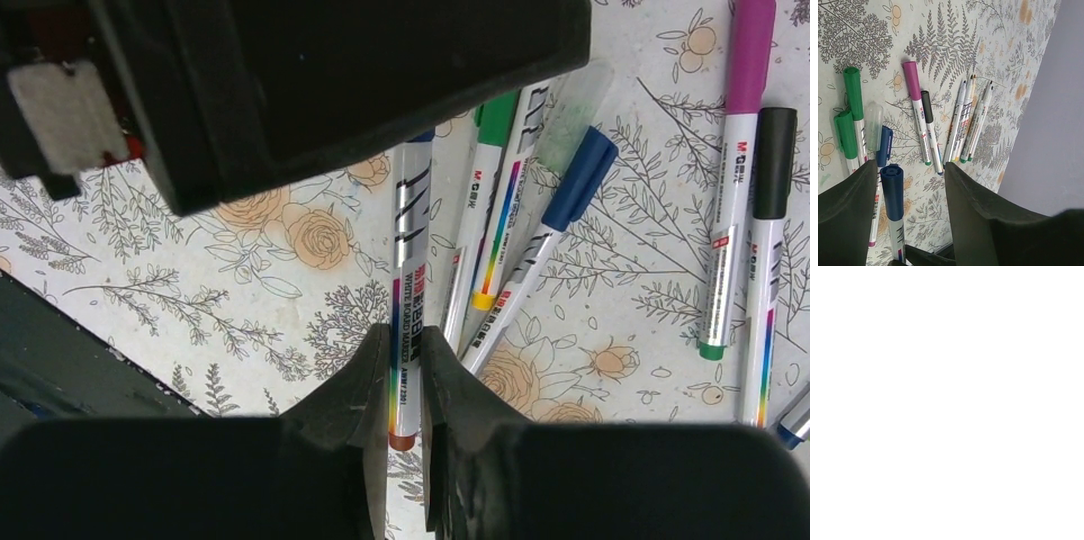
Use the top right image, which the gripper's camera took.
The black-capped pen at pixel (926,108) - right of the hand or not?
Answer:
Yes
The distance from the gripper fingertips to the purple-capped pen at pixel (912,80) is what? No need to be exact.
Answer:
115 mm
What distance is the black-capped pen at pixel (926,108) from the camera at? No need to be exact.
Answer:
268 mm
